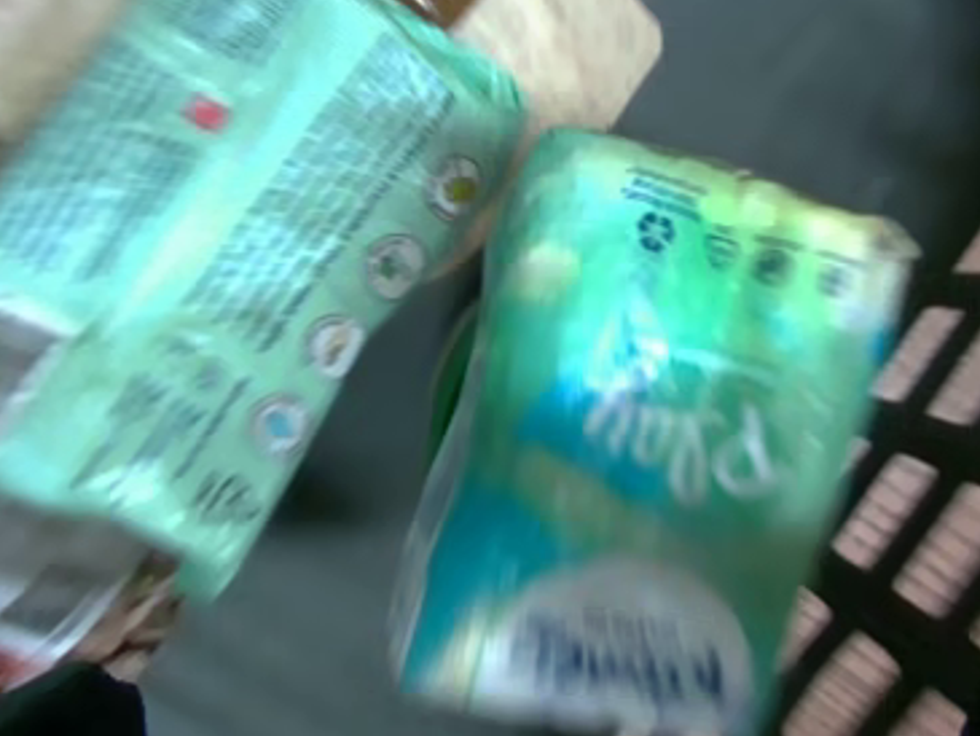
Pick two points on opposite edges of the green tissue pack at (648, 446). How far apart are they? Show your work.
Actual span: about 7.4 cm
Endpoints: (570, 726), (726, 167)
Span in the image = sqrt((726 - 570)^2 + (726 - 167)^2) = 580 px
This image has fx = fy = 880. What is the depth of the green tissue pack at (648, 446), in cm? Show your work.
Distance = focal length * actual span / span in the image = 880 * 7.4 / 580 = 11.2 cm
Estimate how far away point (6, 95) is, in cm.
14.7
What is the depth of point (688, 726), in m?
0.116
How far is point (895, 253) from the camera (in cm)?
11.2
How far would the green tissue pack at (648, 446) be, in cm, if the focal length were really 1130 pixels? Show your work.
Distance = focal length * actual span / span in the image = 1130 * 7.4 / 580 = 14.4 cm
